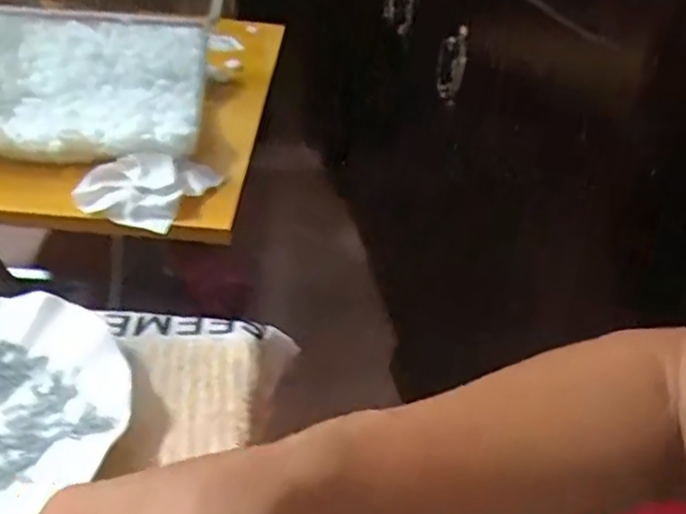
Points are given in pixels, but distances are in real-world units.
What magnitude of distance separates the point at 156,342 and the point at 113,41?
0.450m

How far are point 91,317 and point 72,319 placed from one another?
0.040ft

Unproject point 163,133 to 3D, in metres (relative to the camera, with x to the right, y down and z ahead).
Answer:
(-0.158, -0.109, 0.592)

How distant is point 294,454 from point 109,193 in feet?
1.322

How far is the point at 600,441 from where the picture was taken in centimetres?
28.9

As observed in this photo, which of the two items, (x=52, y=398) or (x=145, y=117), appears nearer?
(x=52, y=398)

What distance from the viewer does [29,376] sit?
384 millimetres

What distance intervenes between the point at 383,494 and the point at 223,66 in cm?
70.7

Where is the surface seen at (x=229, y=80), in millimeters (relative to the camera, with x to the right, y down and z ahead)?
(-143, -222, 844)

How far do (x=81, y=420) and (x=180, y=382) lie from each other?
0.207 ft

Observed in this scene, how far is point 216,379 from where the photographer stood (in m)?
0.405

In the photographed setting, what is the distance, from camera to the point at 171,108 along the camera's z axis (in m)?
0.629

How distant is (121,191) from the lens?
1.833ft

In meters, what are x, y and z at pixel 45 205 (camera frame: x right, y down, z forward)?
(-0.269, -0.047, 0.606)

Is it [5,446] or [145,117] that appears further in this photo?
[145,117]

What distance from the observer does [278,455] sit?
0.215 metres

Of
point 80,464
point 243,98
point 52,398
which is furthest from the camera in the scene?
point 243,98

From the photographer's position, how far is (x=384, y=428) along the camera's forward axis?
24.3cm

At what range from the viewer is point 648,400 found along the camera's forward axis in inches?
11.39

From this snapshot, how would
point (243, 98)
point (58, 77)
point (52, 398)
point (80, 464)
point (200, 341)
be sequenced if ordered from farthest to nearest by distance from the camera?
point (243, 98) → point (58, 77) → point (200, 341) → point (52, 398) → point (80, 464)

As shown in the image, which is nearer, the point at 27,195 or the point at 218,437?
the point at 218,437

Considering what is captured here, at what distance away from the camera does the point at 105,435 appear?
0.342m
